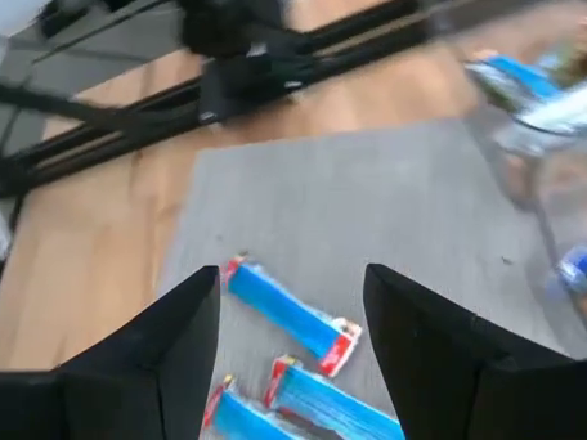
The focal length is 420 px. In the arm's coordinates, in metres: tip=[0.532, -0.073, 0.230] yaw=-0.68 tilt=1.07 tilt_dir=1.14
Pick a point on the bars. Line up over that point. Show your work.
Bars: at (313, 394)
Going straight down, the gripper lands at: (409, 431)
Error right in the image ≈ -0.058 m
Error up in the image ≈ 0.025 m
Image right, in the arm's axes = (cos(yaw), sin(yaw)) = (cos(-0.68), sin(-0.68)) = (0.778, -0.629)
Image up, in the arm's axes = (-sin(yaw), cos(yaw)) = (0.629, 0.778)
Move = error right · image right + error up · image up = -0.058 · (0.778, -0.629) + 0.025 · (0.629, 0.778) = (-0.029, 0.056) m
Goal = tip + move = (0.532, -0.073) + (-0.029, 0.056) = (0.503, -0.017) m
Distance to move = √((-0.029)² + 0.056²) = 0.063 m
Lined up before moving (within 0.02 m)? 0.063 ≥ 0.02, so no
